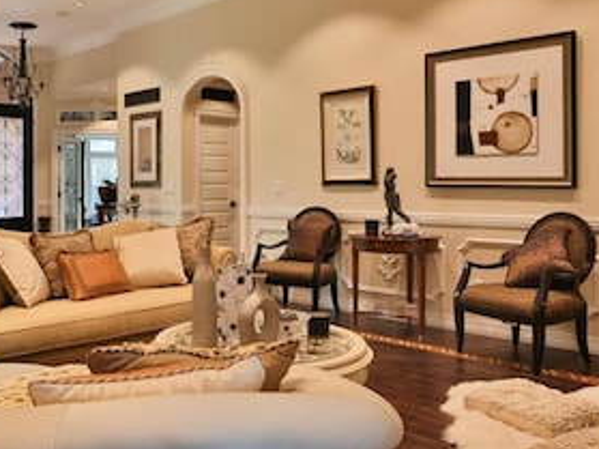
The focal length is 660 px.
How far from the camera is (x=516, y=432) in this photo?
322 centimetres

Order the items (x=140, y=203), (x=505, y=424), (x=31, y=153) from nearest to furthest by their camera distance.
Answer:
(x=505, y=424) → (x=140, y=203) → (x=31, y=153)

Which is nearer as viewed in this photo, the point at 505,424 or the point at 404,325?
the point at 505,424

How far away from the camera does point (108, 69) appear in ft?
29.0

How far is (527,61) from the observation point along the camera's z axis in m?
4.91

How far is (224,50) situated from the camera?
678 centimetres

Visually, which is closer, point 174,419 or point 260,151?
point 174,419

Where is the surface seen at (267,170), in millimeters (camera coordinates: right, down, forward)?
(-347, -537, 6507)

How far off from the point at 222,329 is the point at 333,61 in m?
3.79

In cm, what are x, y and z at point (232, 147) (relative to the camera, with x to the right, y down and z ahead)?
(-81, -92, 772)

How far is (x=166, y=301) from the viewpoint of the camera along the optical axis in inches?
150

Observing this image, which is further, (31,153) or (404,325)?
(31,153)

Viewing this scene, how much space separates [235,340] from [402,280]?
3082 millimetres

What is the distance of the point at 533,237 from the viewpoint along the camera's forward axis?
188 inches

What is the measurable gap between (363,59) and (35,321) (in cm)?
369

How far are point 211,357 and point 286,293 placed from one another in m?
4.55

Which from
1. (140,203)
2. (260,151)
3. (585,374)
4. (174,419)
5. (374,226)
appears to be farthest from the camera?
(140,203)

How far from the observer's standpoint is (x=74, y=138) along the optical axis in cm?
1008

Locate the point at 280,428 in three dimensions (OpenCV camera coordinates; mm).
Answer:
(-36, 309, 1029)

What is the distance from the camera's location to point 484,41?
5.10 metres

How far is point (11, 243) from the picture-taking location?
11.5ft

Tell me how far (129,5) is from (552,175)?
199 inches

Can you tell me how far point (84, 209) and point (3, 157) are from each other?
5.53ft
